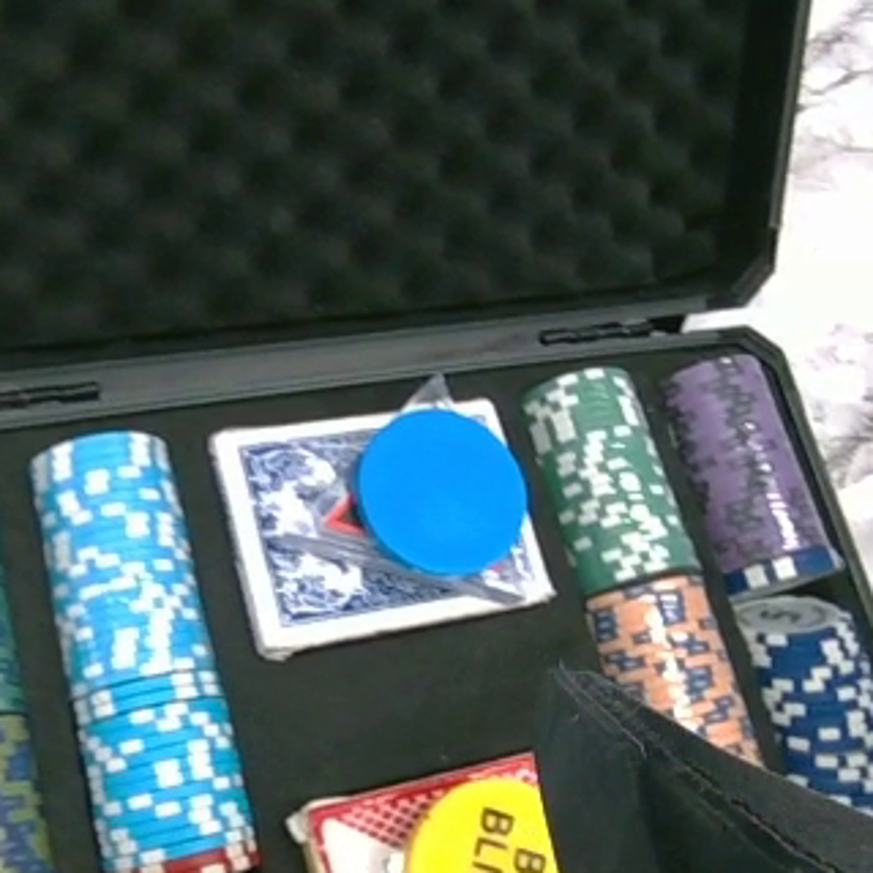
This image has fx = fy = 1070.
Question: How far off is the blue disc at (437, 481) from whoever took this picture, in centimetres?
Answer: The depth is 30.0 centimetres.

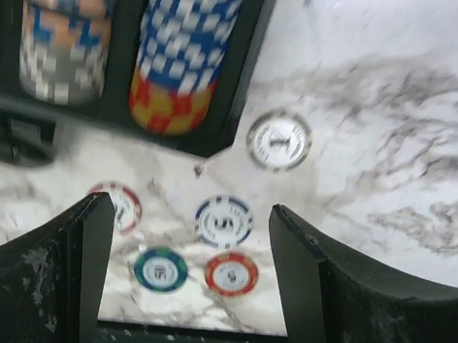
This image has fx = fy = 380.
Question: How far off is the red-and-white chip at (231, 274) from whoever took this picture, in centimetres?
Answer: The depth is 28.5 centimetres.

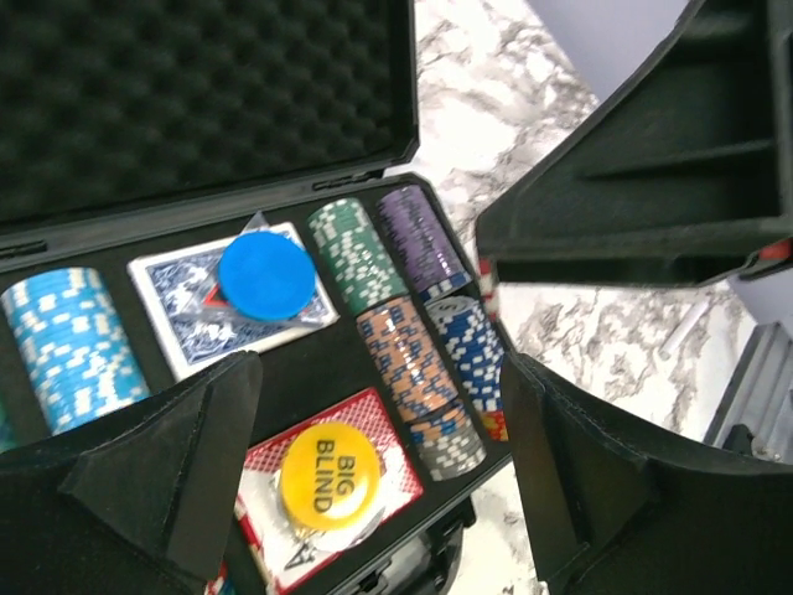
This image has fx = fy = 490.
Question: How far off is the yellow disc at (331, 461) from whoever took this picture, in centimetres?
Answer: The depth is 23.2 centimetres.

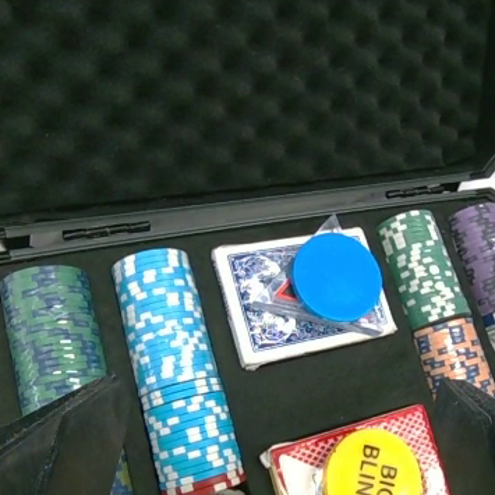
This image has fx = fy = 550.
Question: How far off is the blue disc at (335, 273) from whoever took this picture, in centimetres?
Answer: The depth is 28.7 centimetres.

